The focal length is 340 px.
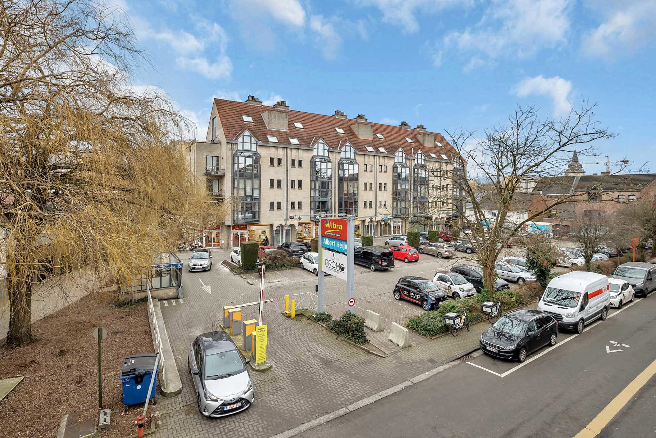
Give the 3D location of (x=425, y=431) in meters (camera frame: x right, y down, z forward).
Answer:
(2.23, 4.80, 7.80)

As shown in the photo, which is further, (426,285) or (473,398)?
(426,285)

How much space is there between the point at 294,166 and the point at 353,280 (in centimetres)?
2516

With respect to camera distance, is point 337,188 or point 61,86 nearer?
point 61,86

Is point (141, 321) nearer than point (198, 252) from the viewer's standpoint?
Yes

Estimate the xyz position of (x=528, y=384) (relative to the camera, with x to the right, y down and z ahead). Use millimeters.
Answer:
(5843, 4795, 9849)

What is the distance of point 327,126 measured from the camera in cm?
4289

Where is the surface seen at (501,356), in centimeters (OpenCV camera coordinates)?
(575, 450, 1119)

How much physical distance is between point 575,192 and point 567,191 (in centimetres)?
95

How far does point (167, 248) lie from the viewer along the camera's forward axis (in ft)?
35.6

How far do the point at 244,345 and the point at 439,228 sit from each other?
3905 centimetres

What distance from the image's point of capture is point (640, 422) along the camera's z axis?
8.00 metres

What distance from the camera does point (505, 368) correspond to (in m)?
10.9

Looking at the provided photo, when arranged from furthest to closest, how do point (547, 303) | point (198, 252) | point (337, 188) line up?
1. point (337, 188)
2. point (198, 252)
3. point (547, 303)

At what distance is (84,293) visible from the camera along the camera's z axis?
15703 mm

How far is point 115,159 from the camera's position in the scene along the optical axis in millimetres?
9549

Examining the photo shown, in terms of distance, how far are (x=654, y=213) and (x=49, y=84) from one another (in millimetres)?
40812

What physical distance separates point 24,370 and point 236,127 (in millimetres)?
27944

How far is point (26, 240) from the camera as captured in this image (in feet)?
23.6

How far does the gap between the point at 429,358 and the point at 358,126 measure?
36605 millimetres

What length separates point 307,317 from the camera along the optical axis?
1533 cm

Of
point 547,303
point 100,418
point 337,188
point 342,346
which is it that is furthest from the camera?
point 337,188

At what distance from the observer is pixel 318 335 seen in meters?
13.5
